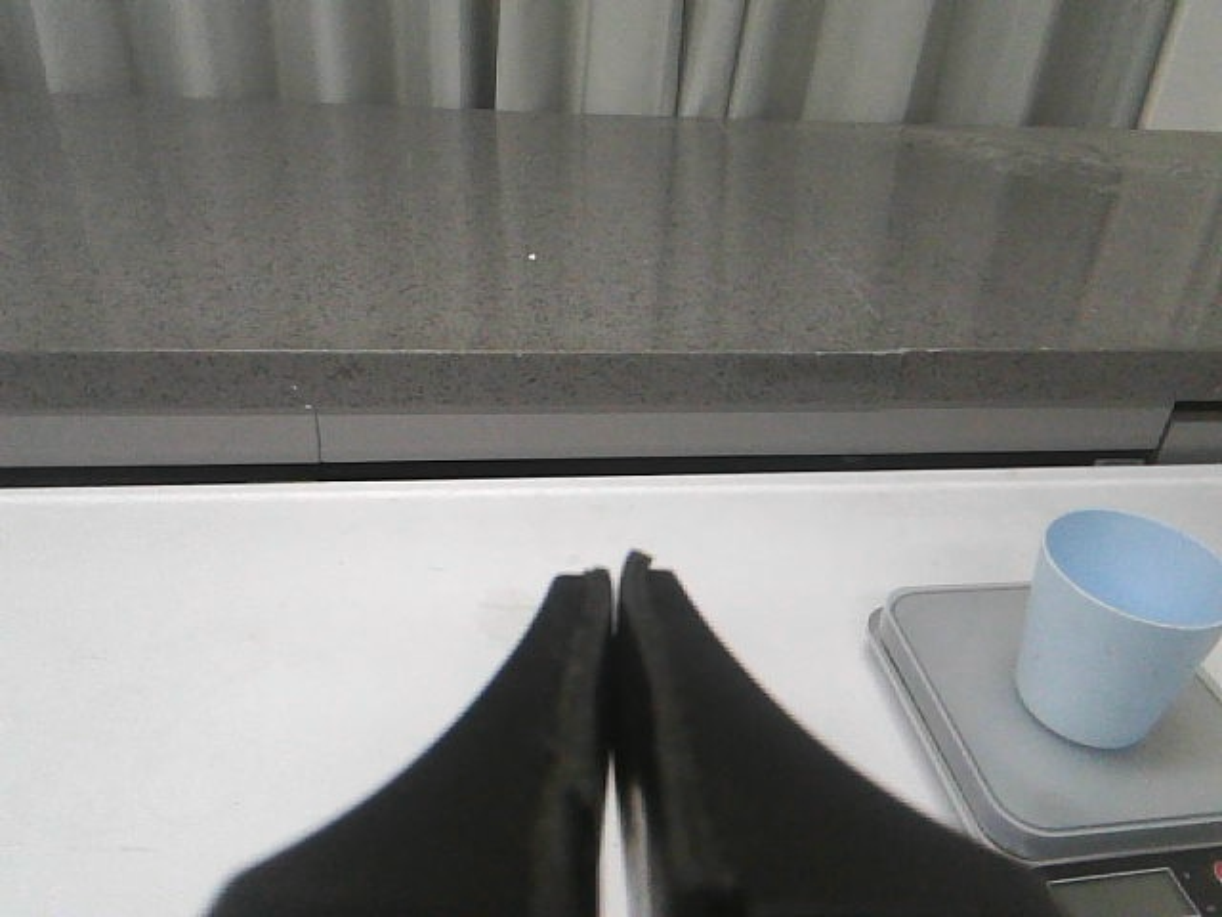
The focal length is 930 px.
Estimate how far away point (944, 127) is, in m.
1.173
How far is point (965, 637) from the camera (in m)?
0.463
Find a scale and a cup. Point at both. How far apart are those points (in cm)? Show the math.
Scale: at (1117, 826), depth ≈ 37.5 cm
Cup: at (1121, 625), depth ≈ 36.4 cm
Difference across the image ≈ 8.2 cm
Depth difference = 37.5 - 36.4 = 1.1 cm
Total distance = sqrt(difference across the image^2 + depth difference^2) = sqrt(8.2^2 + 1.1^2) = 8.3 cm
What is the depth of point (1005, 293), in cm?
70.0
